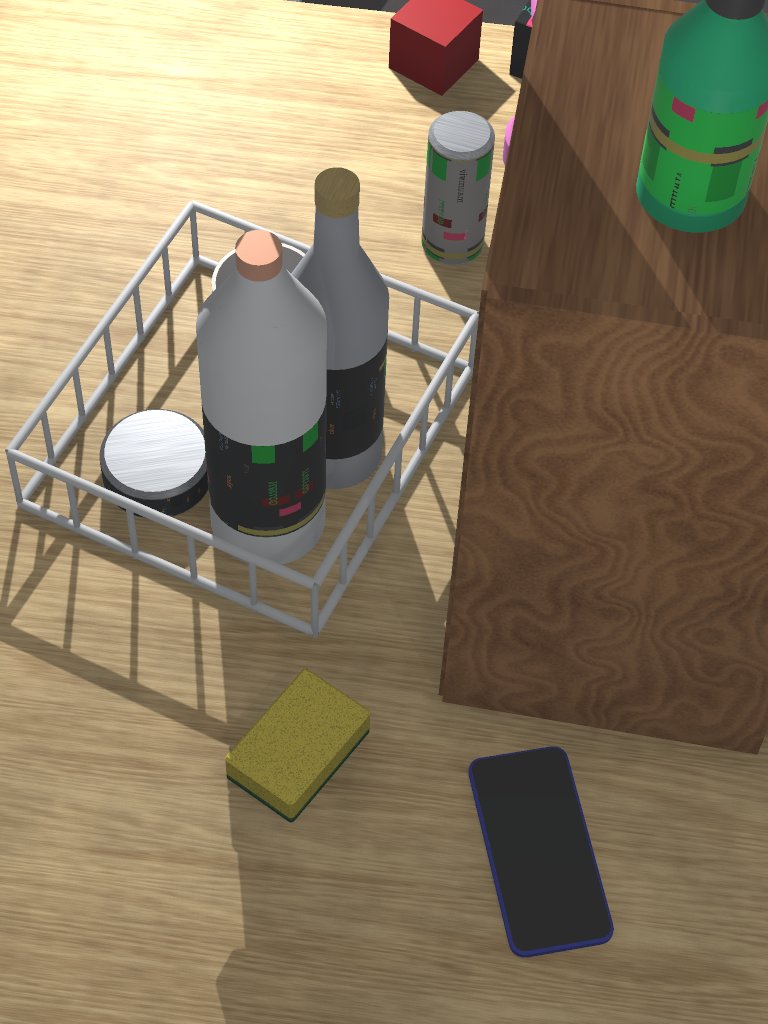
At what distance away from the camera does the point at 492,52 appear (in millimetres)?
1831

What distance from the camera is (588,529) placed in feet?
4.070

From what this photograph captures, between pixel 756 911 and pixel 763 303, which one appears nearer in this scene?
pixel 763 303

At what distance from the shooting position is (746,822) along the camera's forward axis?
1.407 meters

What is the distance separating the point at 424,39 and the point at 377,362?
43.8cm

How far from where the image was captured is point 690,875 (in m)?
1.383

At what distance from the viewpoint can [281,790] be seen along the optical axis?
1.376 meters

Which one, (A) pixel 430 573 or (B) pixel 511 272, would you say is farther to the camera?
(A) pixel 430 573

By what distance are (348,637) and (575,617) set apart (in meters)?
0.218

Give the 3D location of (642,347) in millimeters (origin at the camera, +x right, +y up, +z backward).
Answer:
(141, 89, -1089)

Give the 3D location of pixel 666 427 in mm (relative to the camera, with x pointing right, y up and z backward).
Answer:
(161, 48, -1143)

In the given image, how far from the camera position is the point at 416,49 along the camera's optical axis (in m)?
1.775

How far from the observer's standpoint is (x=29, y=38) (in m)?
1.824

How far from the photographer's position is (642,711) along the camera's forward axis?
1414 mm

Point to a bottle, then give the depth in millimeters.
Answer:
[348,329], 1399 millimeters

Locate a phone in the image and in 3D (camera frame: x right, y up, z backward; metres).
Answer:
(540, 852), at (0.108, -0.235, -1.380)

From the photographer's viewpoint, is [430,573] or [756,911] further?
[430,573]

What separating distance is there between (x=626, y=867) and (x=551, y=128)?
0.527 m

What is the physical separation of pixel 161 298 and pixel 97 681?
35.7 cm
